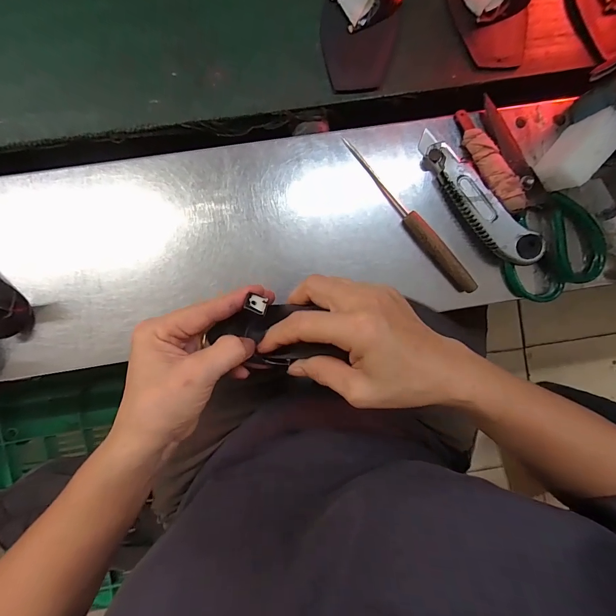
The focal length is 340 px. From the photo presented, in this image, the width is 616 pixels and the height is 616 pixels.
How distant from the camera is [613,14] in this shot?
37.6cm

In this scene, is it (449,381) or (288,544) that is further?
(449,381)

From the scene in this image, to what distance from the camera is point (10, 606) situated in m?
0.214

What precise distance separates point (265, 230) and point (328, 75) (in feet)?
0.590

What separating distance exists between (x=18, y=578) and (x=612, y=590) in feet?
1.091

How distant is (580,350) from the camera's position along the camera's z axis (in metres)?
1.256

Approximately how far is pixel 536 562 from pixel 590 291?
61.24 inches

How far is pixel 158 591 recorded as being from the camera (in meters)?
0.179

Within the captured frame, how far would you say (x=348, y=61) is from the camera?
362 millimetres

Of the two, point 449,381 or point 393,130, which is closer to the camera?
point 449,381

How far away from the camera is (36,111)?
0.350 metres

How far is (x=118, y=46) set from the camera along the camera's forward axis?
35.9 centimetres

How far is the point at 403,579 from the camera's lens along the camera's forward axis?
6.77 inches

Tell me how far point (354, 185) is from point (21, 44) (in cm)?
37.4

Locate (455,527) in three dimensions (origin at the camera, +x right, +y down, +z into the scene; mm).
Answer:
(78, 116, 182)

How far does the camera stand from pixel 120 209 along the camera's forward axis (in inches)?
13.34

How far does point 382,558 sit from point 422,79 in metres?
0.427

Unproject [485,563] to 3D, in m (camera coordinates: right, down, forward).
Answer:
(0.088, 0.126, 0.170)

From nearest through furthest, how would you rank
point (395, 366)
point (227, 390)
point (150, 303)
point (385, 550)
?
point (385, 550)
point (395, 366)
point (150, 303)
point (227, 390)

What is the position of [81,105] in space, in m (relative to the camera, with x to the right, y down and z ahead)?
(-0.232, -0.207, 0.353)

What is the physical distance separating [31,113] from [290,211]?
0.282 m

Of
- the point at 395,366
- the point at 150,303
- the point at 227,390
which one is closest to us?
the point at 395,366
